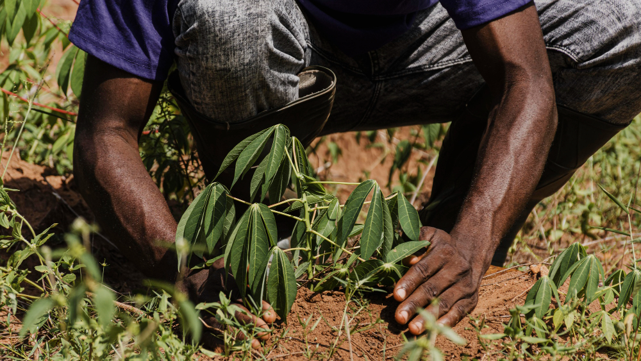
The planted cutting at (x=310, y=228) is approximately 0.35 metres in width.
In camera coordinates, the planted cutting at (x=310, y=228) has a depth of 1.25 metres.
